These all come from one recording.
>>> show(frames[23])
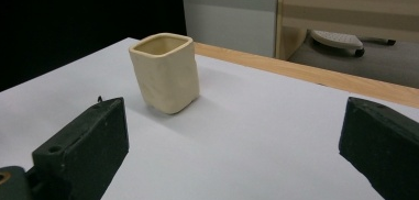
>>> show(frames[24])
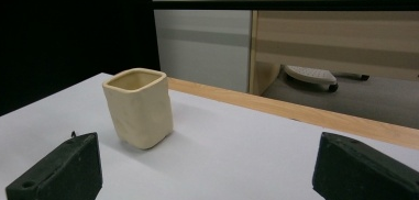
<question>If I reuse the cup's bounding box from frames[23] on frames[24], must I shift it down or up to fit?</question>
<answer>Down.</answer>
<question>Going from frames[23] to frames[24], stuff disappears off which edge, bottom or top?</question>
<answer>Bottom.</answer>
